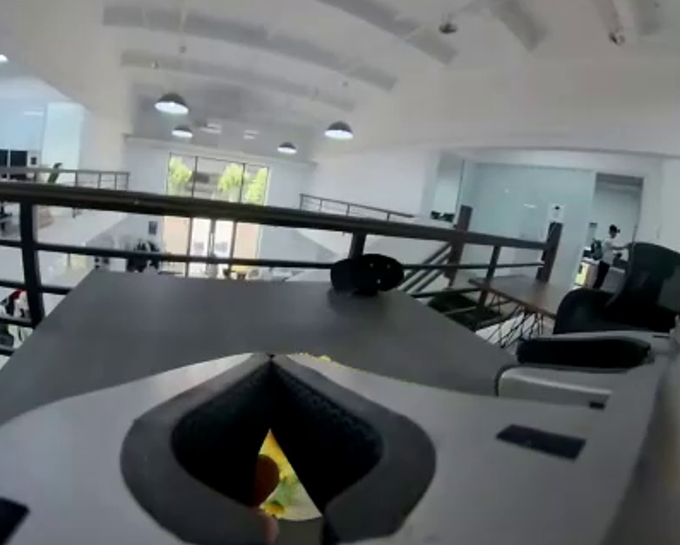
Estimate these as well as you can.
| further back: the point at <165, 84> or the point at <31, 278> | The point at <165, 84> |
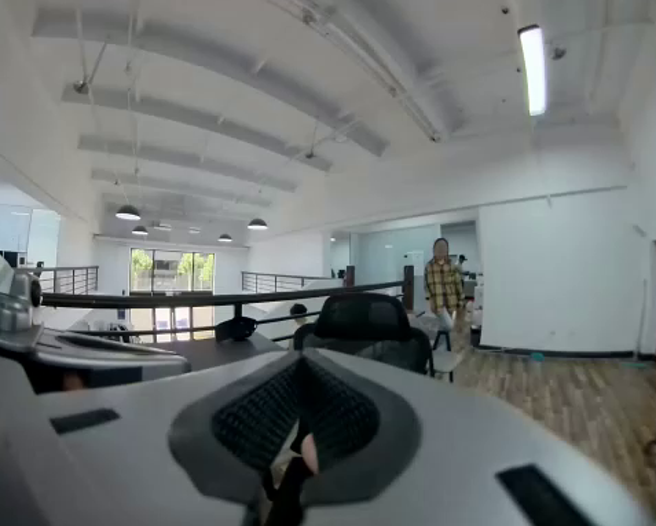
| further back: the point at <486, 209> or the point at <429, 351> | The point at <486, 209> |
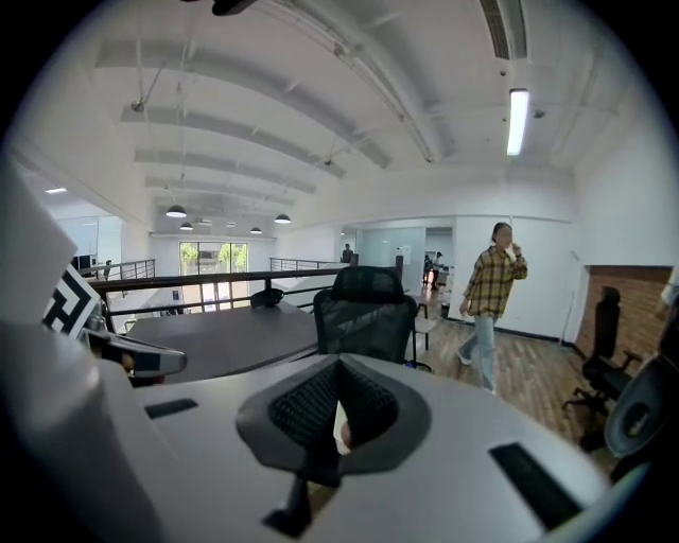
| further back: the point at <464, 380> or the point at <438, 198> | The point at <438, 198> |
